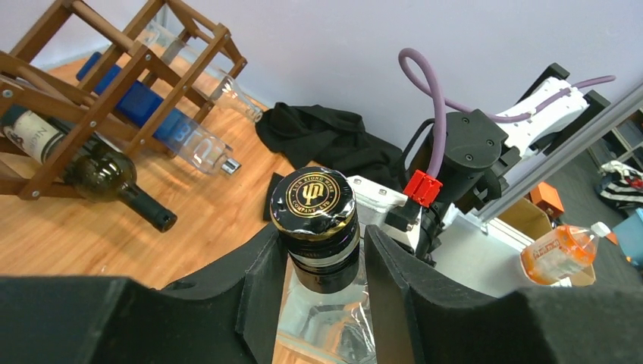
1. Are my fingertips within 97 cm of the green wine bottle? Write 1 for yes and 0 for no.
1
